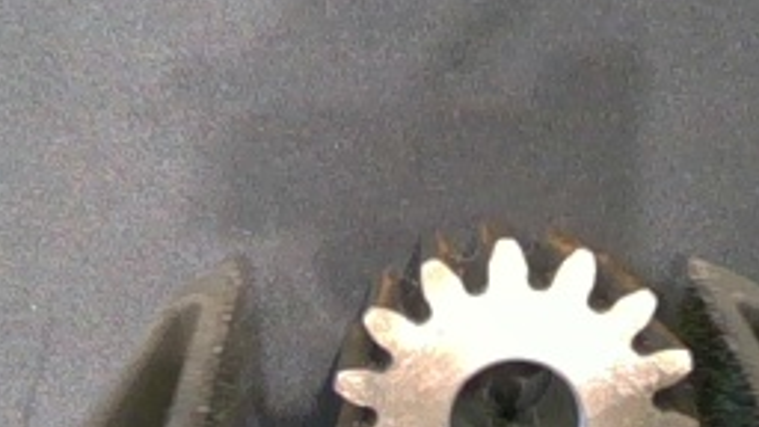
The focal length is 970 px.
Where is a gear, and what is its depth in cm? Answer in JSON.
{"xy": [508, 422], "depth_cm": 12.1}
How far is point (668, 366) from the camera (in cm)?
10.8
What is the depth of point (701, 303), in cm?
11.3
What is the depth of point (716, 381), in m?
0.108
